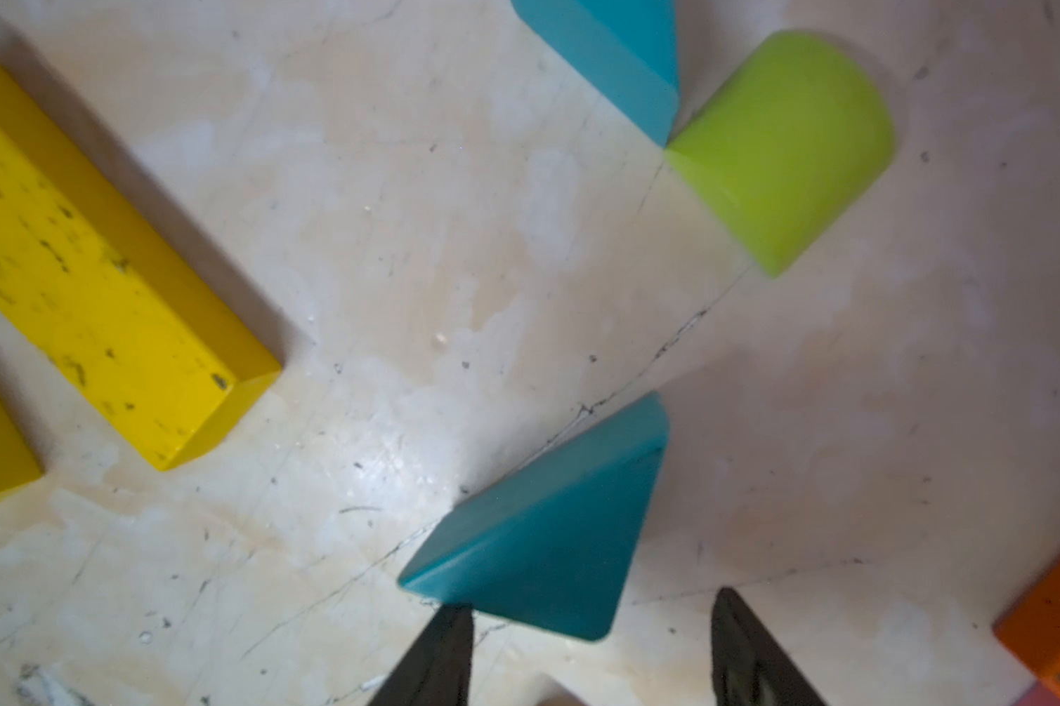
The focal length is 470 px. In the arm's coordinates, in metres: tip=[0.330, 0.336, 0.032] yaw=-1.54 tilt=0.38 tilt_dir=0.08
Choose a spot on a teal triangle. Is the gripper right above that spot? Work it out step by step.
Teal triangle: pixel (531, 549)
Going straight down, the gripper lands at: (586, 625)
Gap right in the image ≈ -0.010 m
Gap up in the image ≈ 0.018 m
Image right, in the arm's axes = (cos(yaw), sin(yaw)) = (cos(-1.54), sin(-1.54)) = (0.031, -1.000)
Image up, in the arm's axes = (-sin(yaw), cos(yaw)) = (1.000, 0.031)
Move = gap right × image right + gap up × image up = -0.010 × (0.031, -1.000) + 0.018 × (1.000, 0.031) = (0.018, 0.011) m
New position = tip + move = (0.330, 0.336) + (0.018, 0.011) = (0.348, 0.347) m
Length of the move = √(0.018² + 0.011²) = 0.021 m
Lined up (within 0.02 m)? 0.021 ≥ 0.02, so no
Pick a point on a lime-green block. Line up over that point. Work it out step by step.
Lime-green block: pixel (784, 149)
Going straight down, the gripper lands at: (586, 625)
Gap right in the image ≈ 0.035 m
Gap up in the image ≈ 0.086 m
Image right, in the arm's axes = (cos(yaw), sin(yaw)) = (cos(-1.54), sin(-1.54)) = (0.031, -1.000)
Image up, in the arm's axes = (-sin(yaw), cos(yaw)) = (1.000, 0.031)
Move = gap right × image right + gap up × image up = 0.035 × (0.031, -1.000) + 0.086 × (1.000, 0.031) = (0.087, -0.032) m
New position = tip + move = (0.330, 0.336) + (0.087, -0.032) = (0.417, 0.304) m
Length of the move = √(0.087² + (-0.032)²) = 0.093 m
Lined up before the move (within 0.02 m)? 0.093 ≥ 0.02, so no
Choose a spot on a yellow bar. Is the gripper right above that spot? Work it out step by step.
Yellow bar: pixel (29, 190)
Going straight down, the gripper lands at: (586, 625)
Gap right in the image ≈ -0.114 m
Gap up in the image ≈ 0.081 m
Image right, in the arm's axes = (cos(yaw), sin(yaw)) = (cos(-1.54), sin(-1.54)) = (0.031, -1.000)
Image up, in the arm's axes = (-sin(yaw), cos(yaw)) = (1.000, 0.031)
Move = gap right × image right + gap up × image up = -0.114 × (0.031, -1.000) + 0.081 × (1.000, 0.031) = (0.077, 0.117) m
New position = tip + move = (0.330, 0.336) + (0.077, 0.117) = (0.407, 0.453) m
Length of the move = √(0.077² + 0.117²) = 0.140 m
Lined up (within 0.02 m)? 0.140 ≥ 0.02, so no
